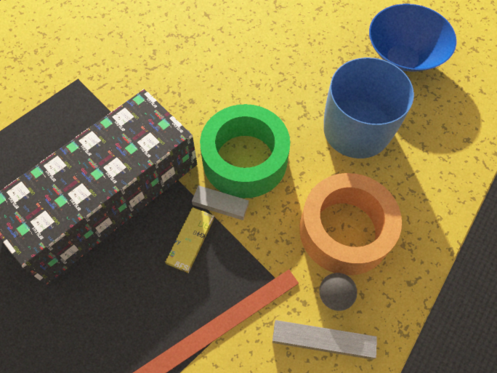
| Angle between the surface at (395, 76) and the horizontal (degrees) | 90 |
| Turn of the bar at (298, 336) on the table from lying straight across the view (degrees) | 9 |
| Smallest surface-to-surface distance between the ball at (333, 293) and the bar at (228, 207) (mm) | 124 |
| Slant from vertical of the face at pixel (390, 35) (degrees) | 42 |
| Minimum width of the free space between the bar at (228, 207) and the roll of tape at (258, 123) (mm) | 4 |
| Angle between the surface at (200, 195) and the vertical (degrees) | 90 |
